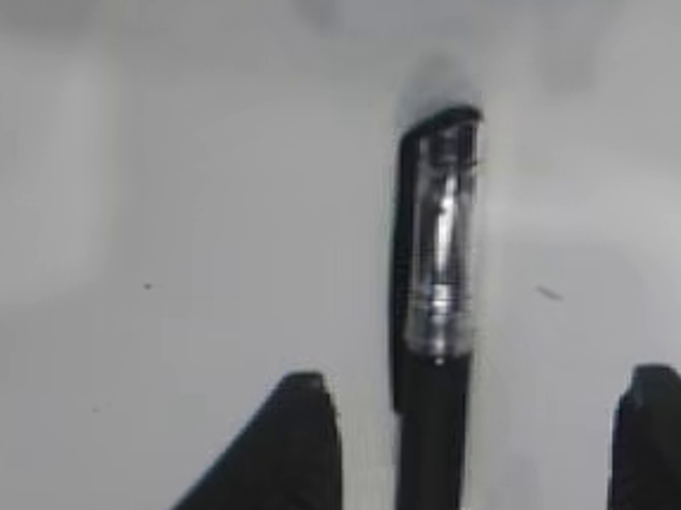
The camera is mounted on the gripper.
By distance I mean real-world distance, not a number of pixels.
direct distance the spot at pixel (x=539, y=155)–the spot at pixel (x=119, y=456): 9.8 centimeters
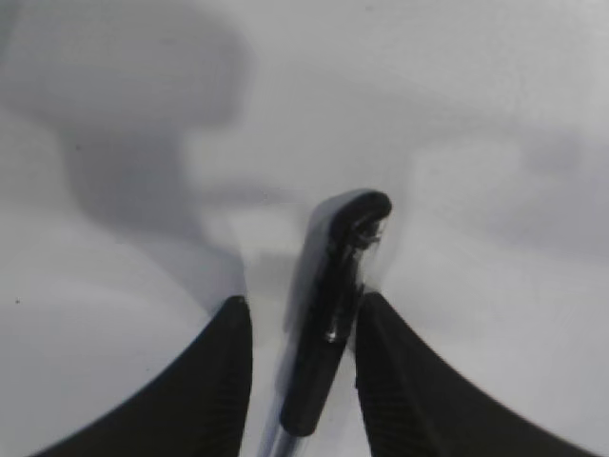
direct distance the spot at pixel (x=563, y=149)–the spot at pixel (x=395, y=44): 4.2 centimeters
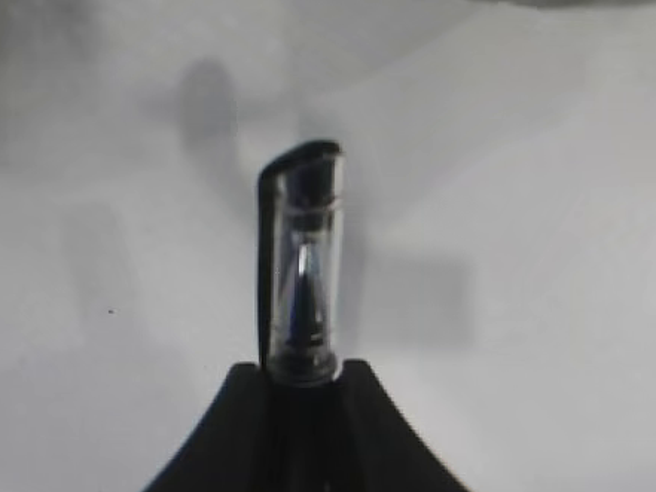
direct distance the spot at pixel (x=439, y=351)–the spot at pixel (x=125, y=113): 8.5 centimeters
